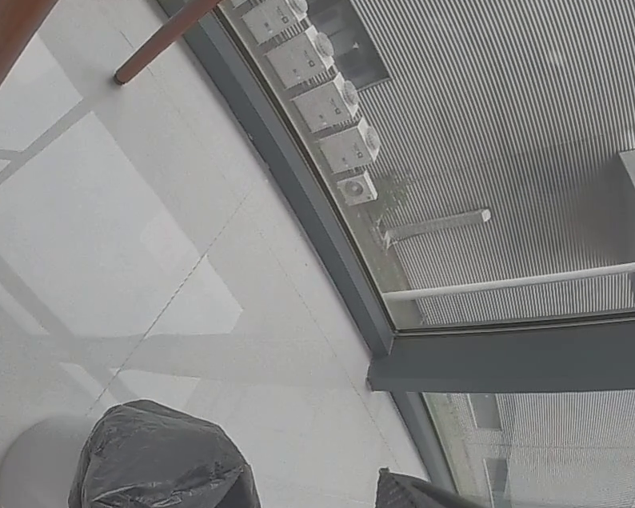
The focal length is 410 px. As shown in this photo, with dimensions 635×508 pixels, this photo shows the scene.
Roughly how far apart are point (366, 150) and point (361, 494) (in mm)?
921

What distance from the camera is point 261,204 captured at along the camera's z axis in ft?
2.910

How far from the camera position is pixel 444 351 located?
1.156 metres

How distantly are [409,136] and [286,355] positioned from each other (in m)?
0.521

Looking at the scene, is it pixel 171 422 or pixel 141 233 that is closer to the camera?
pixel 171 422

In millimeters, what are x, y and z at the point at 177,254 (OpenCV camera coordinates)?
(-226, 0, 657)

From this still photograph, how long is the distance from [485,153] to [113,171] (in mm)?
710

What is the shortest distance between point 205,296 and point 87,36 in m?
0.484

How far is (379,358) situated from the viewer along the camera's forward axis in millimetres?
1218

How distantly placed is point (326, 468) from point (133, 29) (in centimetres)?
104.7

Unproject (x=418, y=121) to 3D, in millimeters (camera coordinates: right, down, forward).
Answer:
(211, -262, 850)

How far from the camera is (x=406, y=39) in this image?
75.5cm

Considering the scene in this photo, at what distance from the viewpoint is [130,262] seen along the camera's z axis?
571mm

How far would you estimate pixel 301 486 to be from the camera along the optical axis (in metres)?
0.870

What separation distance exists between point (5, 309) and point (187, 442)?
288 millimetres

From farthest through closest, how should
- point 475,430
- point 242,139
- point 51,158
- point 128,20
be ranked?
1. point 475,430
2. point 242,139
3. point 128,20
4. point 51,158

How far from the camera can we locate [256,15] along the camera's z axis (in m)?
0.774

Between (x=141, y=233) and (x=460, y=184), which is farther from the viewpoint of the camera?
(x=460, y=184)

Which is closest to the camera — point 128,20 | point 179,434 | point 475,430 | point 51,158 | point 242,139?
point 179,434

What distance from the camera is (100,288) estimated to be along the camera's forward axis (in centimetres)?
51.9

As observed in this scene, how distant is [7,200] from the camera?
1.364 feet

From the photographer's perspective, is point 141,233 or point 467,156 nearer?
point 141,233

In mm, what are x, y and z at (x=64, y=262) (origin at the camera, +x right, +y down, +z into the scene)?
(-327, 10, 475)
